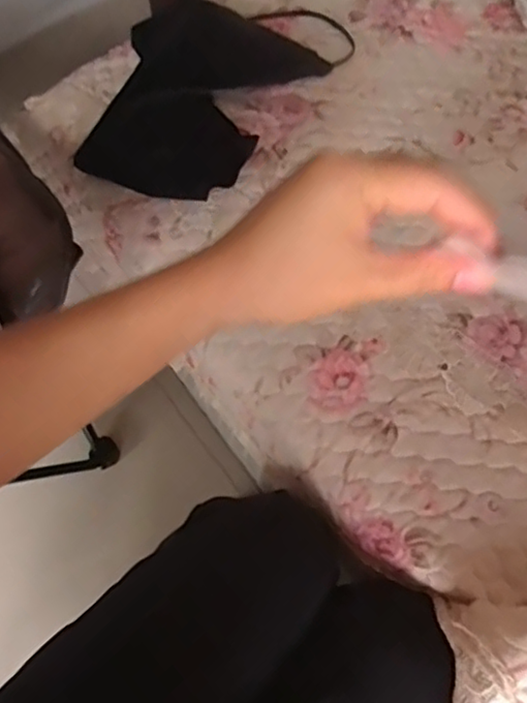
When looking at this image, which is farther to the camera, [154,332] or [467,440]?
[467,440]

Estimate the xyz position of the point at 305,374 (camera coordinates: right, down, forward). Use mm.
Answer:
(33, 19, 517)

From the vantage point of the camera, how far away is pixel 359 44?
668 millimetres

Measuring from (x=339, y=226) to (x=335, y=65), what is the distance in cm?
45.1

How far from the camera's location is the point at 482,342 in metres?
0.52

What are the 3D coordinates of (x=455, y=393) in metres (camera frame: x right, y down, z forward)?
(0.145, 0.032, 0.497)

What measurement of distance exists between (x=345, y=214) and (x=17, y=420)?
0.544 feet

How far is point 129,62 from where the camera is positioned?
67.5 cm

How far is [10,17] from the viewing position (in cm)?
98.1

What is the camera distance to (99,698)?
0.43 metres

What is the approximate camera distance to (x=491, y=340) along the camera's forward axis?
518 mm

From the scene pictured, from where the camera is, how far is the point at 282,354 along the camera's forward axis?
526 mm

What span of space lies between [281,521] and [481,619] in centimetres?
14.7

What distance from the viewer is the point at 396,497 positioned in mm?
473

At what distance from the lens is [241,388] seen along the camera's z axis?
53.7 centimetres

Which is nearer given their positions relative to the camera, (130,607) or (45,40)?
(130,607)

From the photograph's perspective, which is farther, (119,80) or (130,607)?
(119,80)

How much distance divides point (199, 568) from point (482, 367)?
263 millimetres

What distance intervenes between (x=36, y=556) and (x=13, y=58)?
0.79 m

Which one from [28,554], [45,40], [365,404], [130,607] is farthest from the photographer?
[45,40]

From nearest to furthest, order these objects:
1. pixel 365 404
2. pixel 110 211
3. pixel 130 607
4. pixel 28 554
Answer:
1. pixel 130 607
2. pixel 365 404
3. pixel 110 211
4. pixel 28 554

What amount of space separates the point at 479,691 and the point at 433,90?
52.3 cm

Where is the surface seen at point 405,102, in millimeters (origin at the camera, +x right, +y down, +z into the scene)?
(136, -239, 631)
